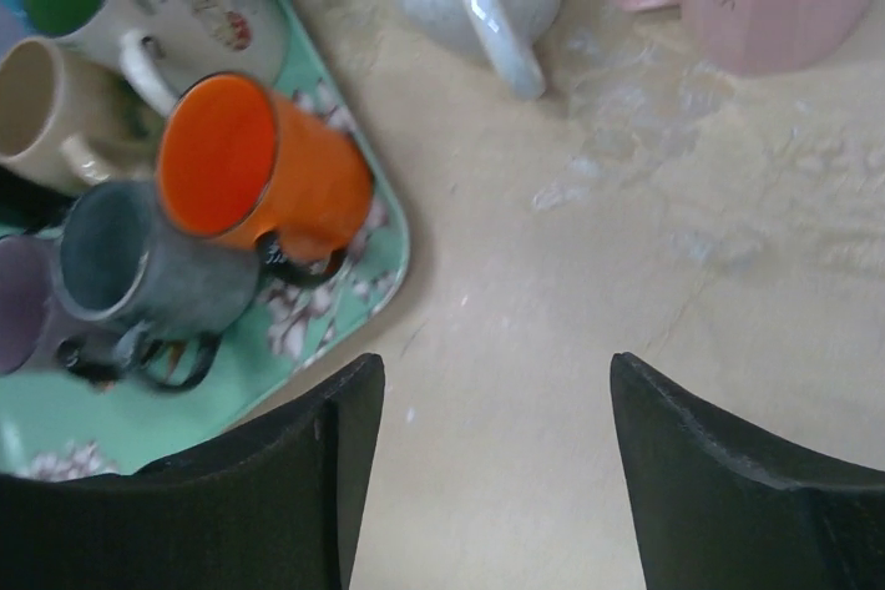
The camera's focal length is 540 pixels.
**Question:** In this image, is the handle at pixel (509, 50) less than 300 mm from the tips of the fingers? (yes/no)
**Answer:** Yes

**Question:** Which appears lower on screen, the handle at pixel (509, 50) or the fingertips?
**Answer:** The fingertips

